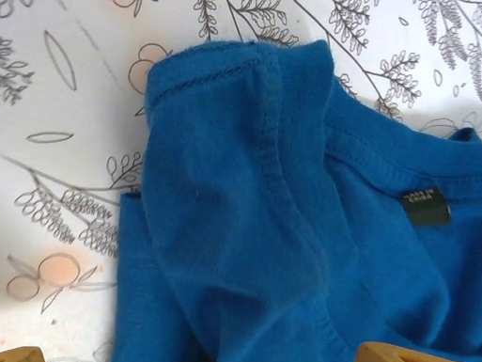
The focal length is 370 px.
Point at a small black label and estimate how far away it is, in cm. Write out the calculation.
Pixel: (426, 206)
Edges: (422, 190), (429, 225)
Apparent size = sqrt((429 - 422)**2 + (225 - 190)**2) = 36 px
Physical size ~ 1.3 cm
Depth = focal length * physical size / apparent size = 370 * 1.3 / 36 = 13.4 cm
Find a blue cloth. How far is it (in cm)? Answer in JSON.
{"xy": [273, 254], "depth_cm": 9.7}
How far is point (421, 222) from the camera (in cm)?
13.8
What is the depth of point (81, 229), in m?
0.107
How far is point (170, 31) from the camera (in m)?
0.098
